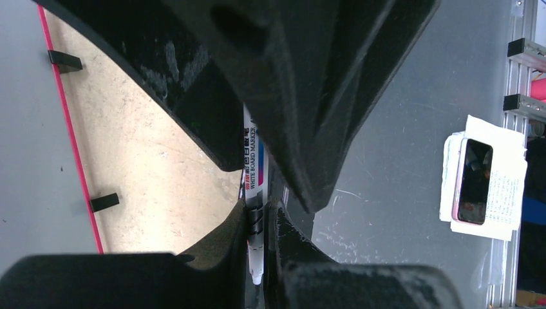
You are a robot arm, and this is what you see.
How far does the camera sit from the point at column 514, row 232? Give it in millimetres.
~553mm
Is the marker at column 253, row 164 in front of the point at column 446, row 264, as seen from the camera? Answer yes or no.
yes
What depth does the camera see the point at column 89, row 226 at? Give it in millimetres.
~275mm
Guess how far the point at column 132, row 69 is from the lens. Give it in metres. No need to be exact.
~0.08m
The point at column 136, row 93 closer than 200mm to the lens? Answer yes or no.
no
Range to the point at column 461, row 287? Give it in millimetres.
~500mm
